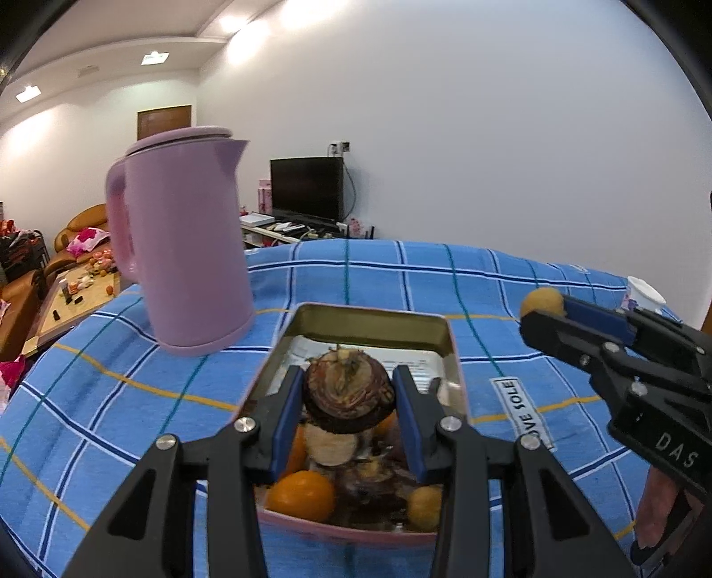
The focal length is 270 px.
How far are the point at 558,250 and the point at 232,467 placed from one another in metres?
1.456

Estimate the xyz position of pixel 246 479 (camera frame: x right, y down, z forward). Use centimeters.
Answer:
(-2.7, 4.6, 5.7)

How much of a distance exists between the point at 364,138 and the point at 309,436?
5.797ft

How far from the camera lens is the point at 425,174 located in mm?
1351

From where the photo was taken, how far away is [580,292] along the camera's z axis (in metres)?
0.354

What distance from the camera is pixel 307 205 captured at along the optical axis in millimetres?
1855

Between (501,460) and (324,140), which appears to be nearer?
(501,460)

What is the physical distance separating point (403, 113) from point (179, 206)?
5.078 ft

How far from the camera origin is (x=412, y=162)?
136.9 centimetres

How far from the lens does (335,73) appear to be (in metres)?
1.391

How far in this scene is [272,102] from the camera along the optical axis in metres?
1.858

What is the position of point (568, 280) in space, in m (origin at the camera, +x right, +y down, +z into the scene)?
(0.388, -0.042, 0.363)

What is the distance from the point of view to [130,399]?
0.182 meters

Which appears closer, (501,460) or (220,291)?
(501,460)

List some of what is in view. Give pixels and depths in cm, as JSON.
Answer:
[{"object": "television", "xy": [307, 189], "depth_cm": 179.7}, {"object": "tall lilac kettle", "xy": [183, 249], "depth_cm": 21.1}, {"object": "dark brown taro root", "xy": [349, 393], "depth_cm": 10.2}, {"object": "blue checked cloth", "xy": [511, 284], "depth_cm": 36.6}, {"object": "kiwi", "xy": [541, 302], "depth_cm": 10.8}, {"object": "open metal tin", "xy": [369, 318], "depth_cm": 26.5}]

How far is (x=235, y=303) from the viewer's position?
0.274 metres

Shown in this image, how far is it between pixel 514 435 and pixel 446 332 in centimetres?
11.8

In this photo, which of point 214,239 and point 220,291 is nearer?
point 214,239
